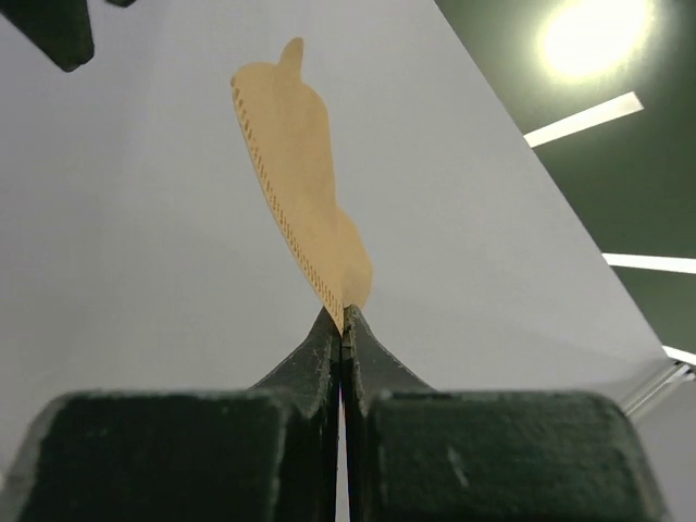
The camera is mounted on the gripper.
> What's the straight distance from the spot at (673,320) over to the filter at (299,174)? Tell me briefly.
Close to 296.4 cm.
> What's the straight distance from the spot at (525,411) over to the spot at (37,23)? Tell me briefly.
Close to 18.4 cm.
> What's the straight distance from the spot at (266,177) over to the spot at (591,293)? Tell me briefly.
Close to 76.5 cm.
> What's the straight distance from the spot at (502,212) over to the spot at (421,494)? Tell me briefly.
Close to 72.0 cm.
> From where this photo was taken, how far away is the spot at (591,293)? Tell me briefly.
72.9 cm, roughly.
> Estimate how far from the lens the filter at (299,174) is. Tell me briefly.
Approximately 12.3 cm.
